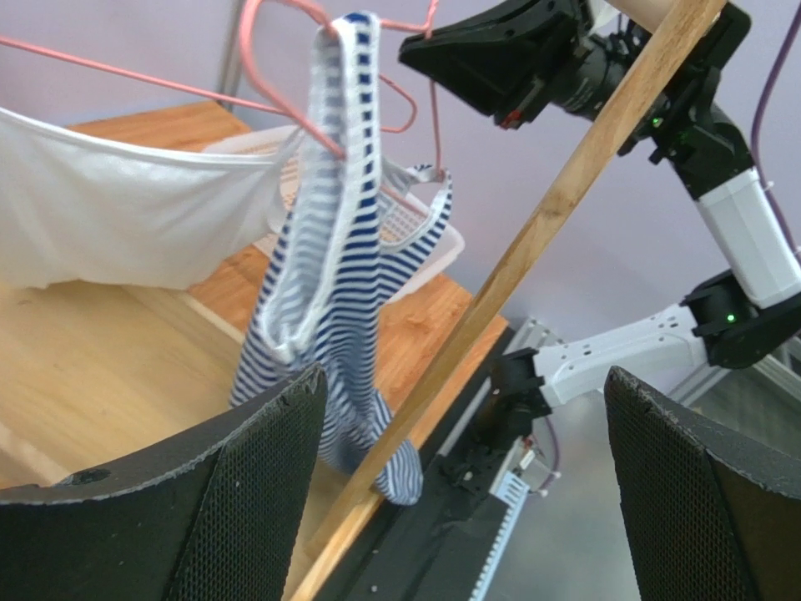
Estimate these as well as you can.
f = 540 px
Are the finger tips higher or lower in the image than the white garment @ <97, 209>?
lower
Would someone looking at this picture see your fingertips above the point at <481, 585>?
yes
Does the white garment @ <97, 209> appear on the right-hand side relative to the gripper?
no
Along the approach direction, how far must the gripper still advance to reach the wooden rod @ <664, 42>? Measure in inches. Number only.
6.2
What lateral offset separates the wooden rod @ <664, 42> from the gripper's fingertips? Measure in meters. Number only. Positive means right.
+0.085
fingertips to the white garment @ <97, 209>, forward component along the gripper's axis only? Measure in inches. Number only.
9.8
